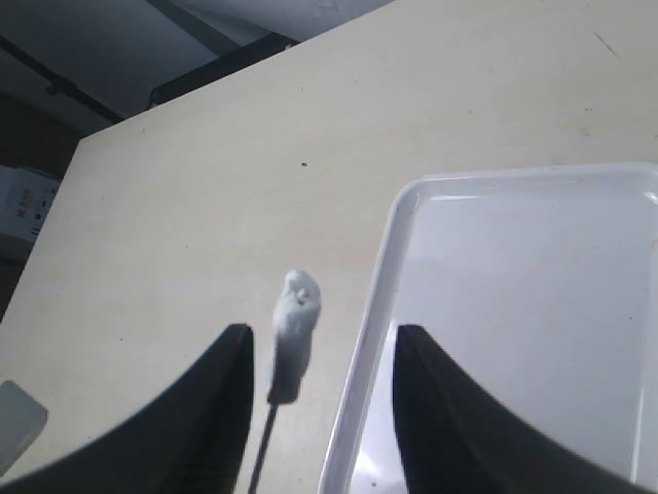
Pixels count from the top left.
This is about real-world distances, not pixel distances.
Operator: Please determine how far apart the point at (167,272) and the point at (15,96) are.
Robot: Straight line: 164.7 cm.
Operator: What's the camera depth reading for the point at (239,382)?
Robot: That's 9.8 cm.
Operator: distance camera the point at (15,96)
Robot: The camera is 185.6 cm from the point at (15,96).
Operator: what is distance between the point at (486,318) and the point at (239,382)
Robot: 25.8 cm or so.
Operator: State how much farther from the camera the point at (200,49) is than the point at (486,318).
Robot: I'd say 92.2 cm.
